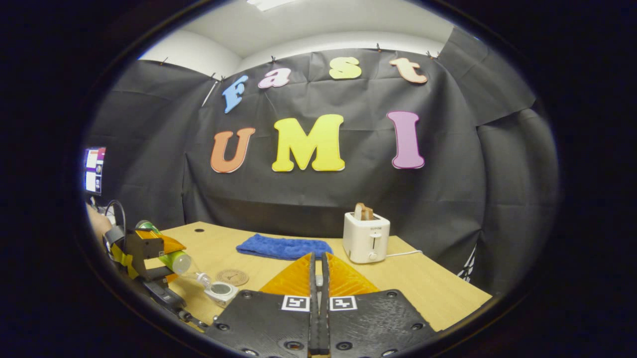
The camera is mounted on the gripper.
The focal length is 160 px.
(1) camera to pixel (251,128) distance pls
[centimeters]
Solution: 83.9 centimeters
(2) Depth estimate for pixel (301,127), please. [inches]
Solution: 30.4 inches
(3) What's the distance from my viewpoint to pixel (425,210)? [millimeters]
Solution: 587 millimeters
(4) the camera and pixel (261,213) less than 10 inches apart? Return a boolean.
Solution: false
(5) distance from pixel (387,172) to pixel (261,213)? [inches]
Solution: 24.9 inches
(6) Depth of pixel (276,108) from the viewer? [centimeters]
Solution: 82.6 centimeters
